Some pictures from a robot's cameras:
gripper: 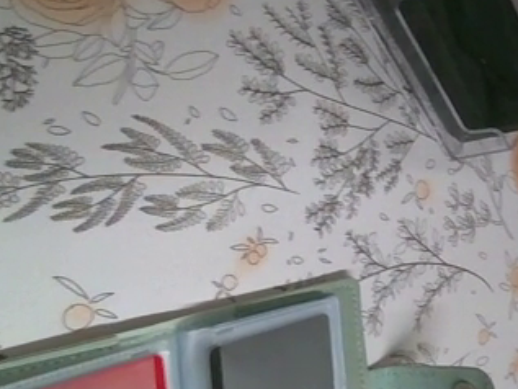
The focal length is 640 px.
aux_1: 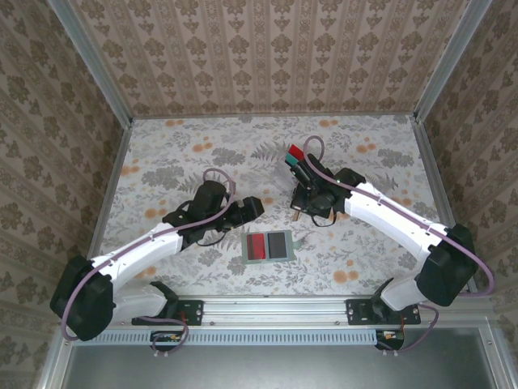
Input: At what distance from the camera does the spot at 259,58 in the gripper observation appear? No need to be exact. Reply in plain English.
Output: Measured from the camera, the spot at 259,58 in the gripper observation is 9 inches away.
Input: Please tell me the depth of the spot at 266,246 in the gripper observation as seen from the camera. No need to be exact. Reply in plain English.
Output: The camera's distance to the spot at 266,246 in the gripper observation comes out to 9 inches.
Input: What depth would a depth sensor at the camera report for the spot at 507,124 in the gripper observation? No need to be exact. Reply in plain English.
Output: From the look of it, the spot at 507,124 in the gripper observation is 11 inches from the camera.
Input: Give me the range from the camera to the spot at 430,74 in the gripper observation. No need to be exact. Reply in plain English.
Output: The camera is separated from the spot at 430,74 in the gripper observation by 11 inches.
